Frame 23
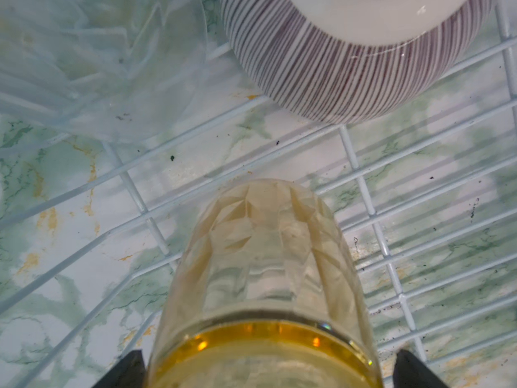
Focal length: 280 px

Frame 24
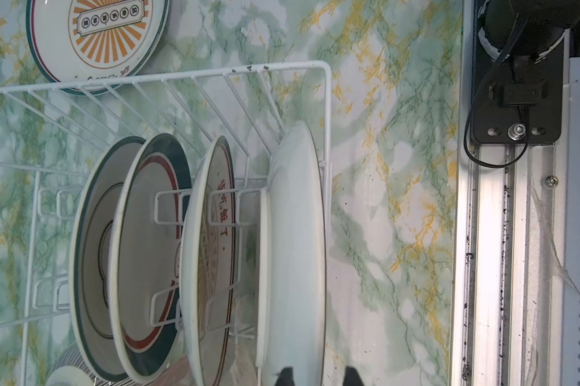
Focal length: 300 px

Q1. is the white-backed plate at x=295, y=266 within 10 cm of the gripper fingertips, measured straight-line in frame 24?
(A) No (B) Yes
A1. (B)

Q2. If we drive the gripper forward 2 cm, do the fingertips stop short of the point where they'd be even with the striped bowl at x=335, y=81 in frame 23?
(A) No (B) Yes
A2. (B)

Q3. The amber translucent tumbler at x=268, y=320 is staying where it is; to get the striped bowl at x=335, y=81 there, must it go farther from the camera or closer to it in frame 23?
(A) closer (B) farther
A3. (A)

